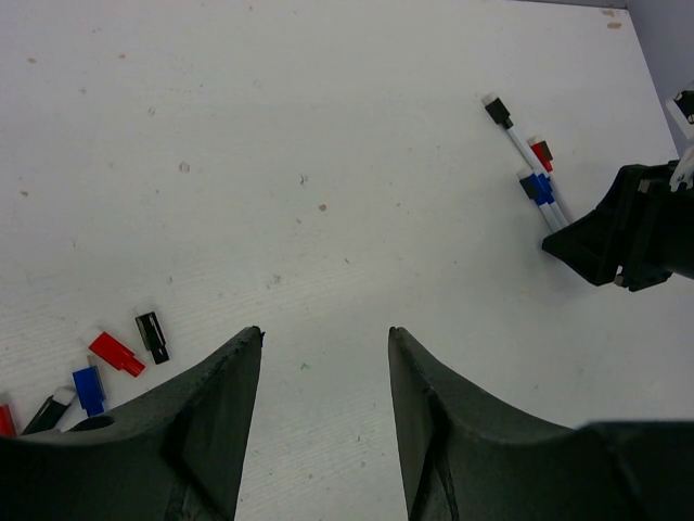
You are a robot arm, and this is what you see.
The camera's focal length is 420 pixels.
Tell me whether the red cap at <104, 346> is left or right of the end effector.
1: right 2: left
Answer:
2
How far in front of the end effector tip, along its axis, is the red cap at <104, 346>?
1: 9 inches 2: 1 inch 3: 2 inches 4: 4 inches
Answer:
3
